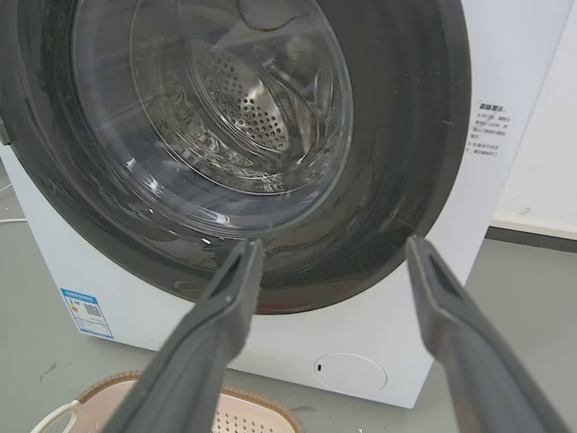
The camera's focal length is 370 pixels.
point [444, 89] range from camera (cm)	27.4
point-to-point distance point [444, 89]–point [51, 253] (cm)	60.1
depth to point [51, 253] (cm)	60.1
